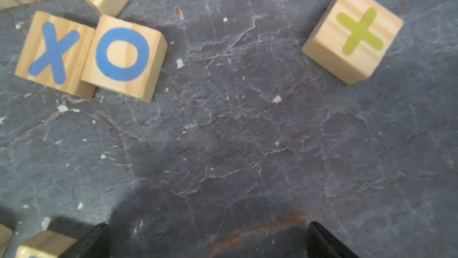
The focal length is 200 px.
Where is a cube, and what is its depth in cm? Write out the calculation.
Location: (50, 65)
Opposite edges: (52, 87), (74, 22)
Apparent span = sqrt((74 - 52)^2 + (87 - 22)^2) = 69 px
Real span: about 3.0 cm
Distance from the camera = focal length * real span / apparent span = 200 * 3.0 / 69 = 8.7 cm
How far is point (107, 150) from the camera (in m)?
0.102
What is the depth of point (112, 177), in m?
0.101
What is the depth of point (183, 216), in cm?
9.9
